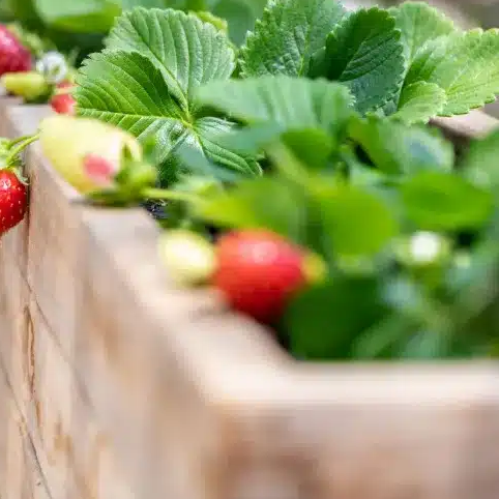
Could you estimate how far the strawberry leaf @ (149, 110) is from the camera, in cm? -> About 57.6 cm.
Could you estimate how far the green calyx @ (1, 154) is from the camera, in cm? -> About 60.7 cm.
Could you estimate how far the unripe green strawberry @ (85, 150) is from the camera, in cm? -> About 53.5 cm.
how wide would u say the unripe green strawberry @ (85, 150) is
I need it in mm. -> About 21 mm.
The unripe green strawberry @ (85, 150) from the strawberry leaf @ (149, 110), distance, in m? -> About 0.048 m.
